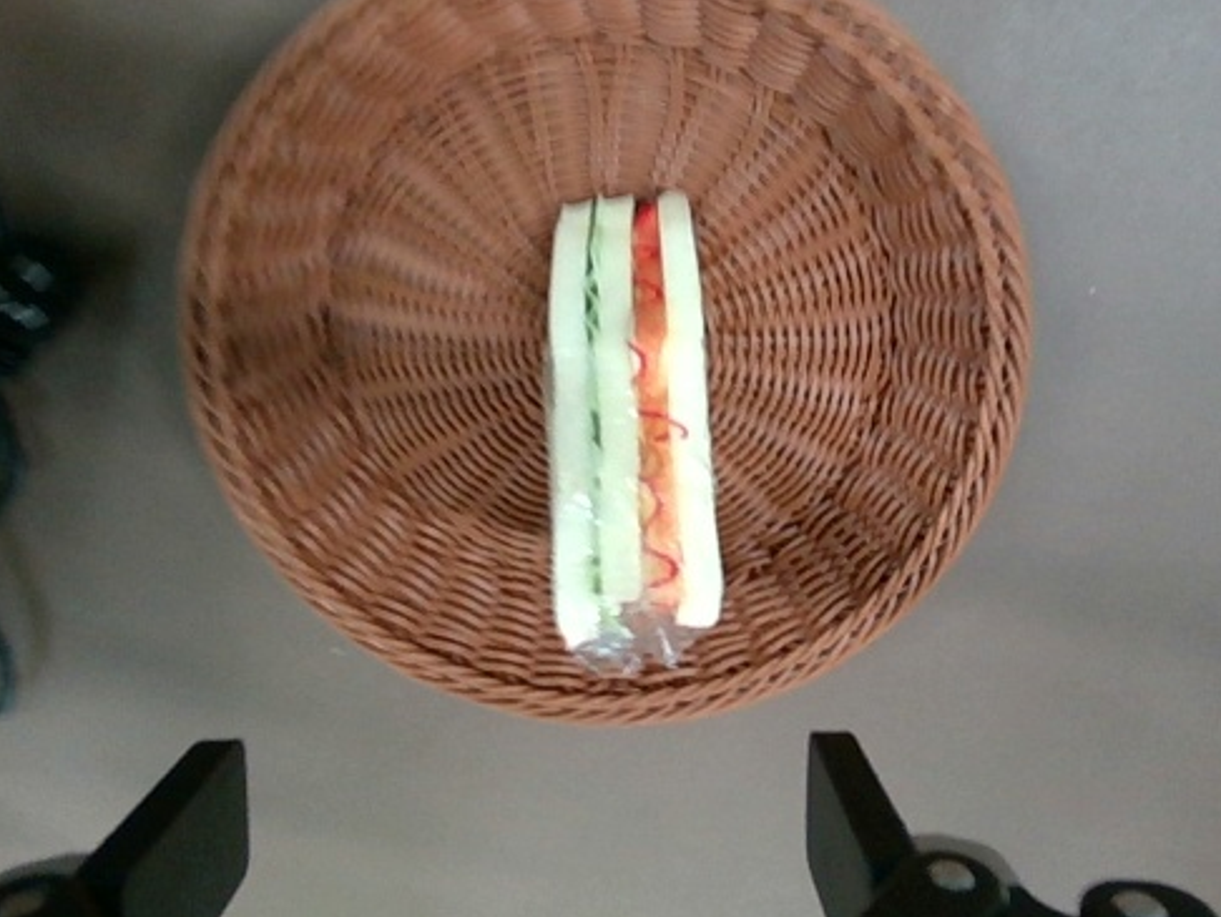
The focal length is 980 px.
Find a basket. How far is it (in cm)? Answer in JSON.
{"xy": [355, 255], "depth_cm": 36.5}
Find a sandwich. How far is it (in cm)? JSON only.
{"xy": [631, 428], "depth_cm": 30.4}
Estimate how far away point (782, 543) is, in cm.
40.1
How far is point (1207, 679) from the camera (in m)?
0.445
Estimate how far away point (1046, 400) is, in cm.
39.9
